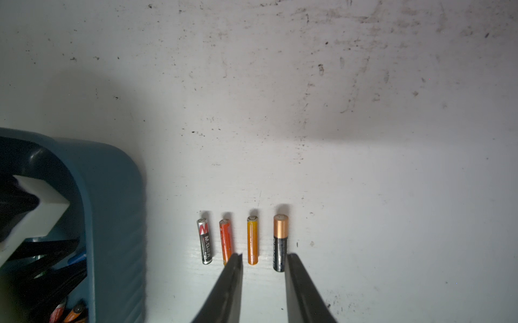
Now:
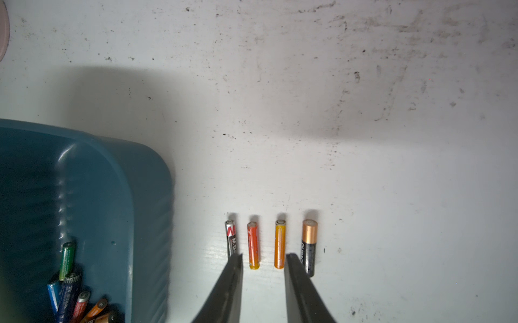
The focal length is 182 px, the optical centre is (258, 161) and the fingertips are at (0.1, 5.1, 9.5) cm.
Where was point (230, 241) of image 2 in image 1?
[203, 239]
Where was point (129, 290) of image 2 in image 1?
[91, 292]
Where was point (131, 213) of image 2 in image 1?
[88, 214]
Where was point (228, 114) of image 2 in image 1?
[196, 111]
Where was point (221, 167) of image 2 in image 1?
[191, 165]
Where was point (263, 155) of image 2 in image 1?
[233, 151]
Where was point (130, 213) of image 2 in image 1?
[88, 214]
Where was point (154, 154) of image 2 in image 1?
[122, 155]
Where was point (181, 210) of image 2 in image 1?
[153, 210]
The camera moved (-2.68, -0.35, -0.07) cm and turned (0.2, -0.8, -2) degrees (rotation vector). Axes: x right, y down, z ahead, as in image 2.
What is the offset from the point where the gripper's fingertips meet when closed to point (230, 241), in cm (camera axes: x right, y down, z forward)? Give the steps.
Match in image 1: (203, 239)
Lens distortion: small
Without the rotation = (203, 239) rotated by (-0.2, 0.8, 2) degrees = (203, 238)
Shift in x = 203 - 230 = -27 px
Pixels from centre = 203 - 258 = -55 px
Depth = (focal length * move right - pixels from centre * move ahead) / shift = (182 * (-2.68) - (-55) * (-0.07)) / (-27) = (-487.76 - 3.85) / (-27) = -491.61 / (-27) = 18.2 cm
Right of the camera: about -2.8 cm
Down from the camera: about 7.5 cm
Offset = (right, down, depth) - fingertips = (-2.8, 7.5, 18.2) - (0.1, 5.1, 9.5) = (-2.9, 2.4, 8.7) cm
Between the fingers? no
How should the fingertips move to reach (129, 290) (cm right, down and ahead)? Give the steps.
Match in image 1: (91, 292)
Lens distortion: small
Without the rotation = (91, 292) rotated by (-0.2, 0.8, 2) degrees = (91, 285)
Shift in x = 91 - 129 = -38 px
Pixels from centre = 91 - 258 = -167 px
Depth = (focal length * move right - pixels from centre * move ahead) / shift = (182 * (-2.68) - (-167) * (-0.07)) / (-38) = (-487.76 - 11.69) / (-38) = -499.45 / (-38) = 13.1 cm
Right of the camera: about -9.3 cm
Down from the camera: about 8.7 cm
Offset = (right, down, depth) - fingertips = (-9.3, 8.7, 13.1) - (0.1, 5.1, 9.5) = (-9.4, 3.6, 3.6) cm
Between the fingers? no
